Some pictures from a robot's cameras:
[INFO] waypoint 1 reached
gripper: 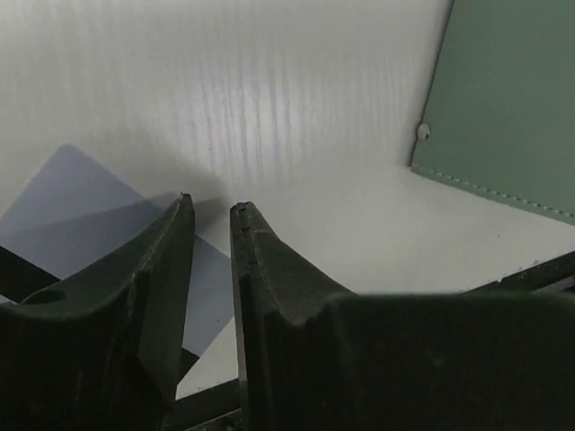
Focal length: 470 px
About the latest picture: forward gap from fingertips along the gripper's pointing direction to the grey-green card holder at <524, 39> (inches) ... 1.8
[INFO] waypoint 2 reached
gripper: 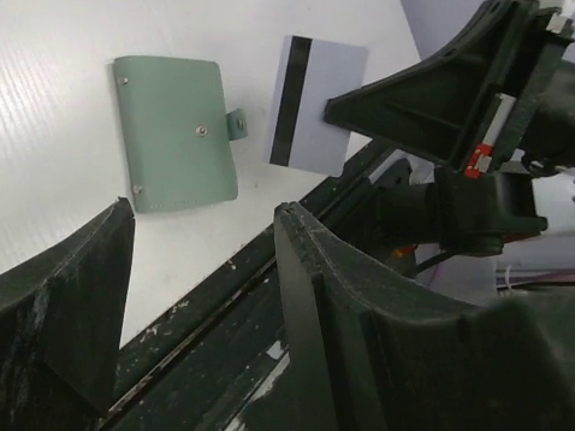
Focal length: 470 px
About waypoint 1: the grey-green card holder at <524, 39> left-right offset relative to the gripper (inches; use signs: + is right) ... +4.2
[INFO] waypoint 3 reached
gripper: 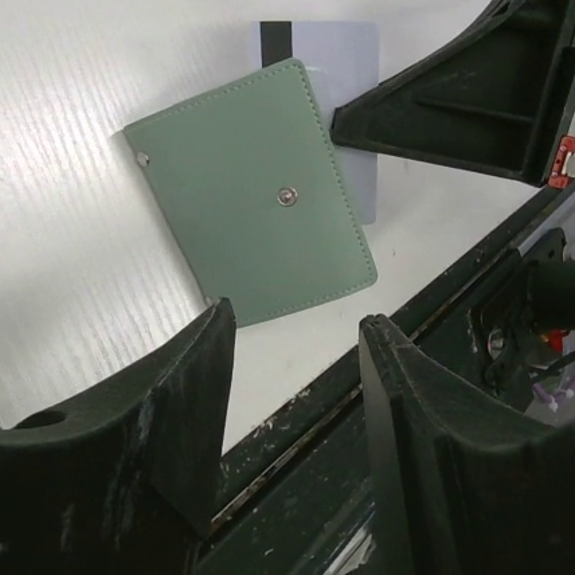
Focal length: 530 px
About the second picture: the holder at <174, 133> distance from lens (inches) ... 12.6
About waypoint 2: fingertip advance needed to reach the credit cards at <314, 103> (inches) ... 5.4
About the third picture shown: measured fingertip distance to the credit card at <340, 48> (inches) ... 4.8
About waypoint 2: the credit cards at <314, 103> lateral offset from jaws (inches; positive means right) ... +2.5
